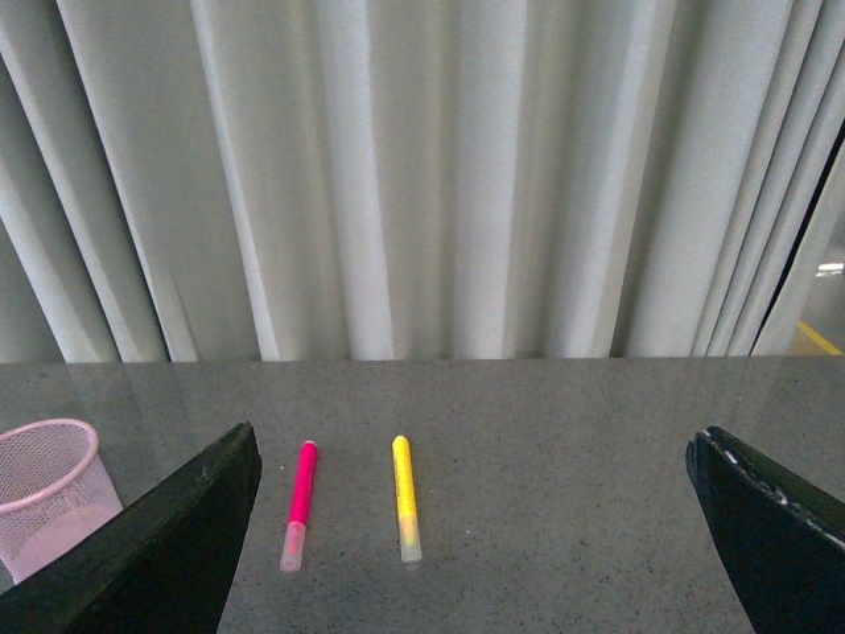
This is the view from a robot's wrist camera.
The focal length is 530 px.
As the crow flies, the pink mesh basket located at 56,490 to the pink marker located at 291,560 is 0.171 m.
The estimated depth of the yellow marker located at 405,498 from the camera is 0.456 m.
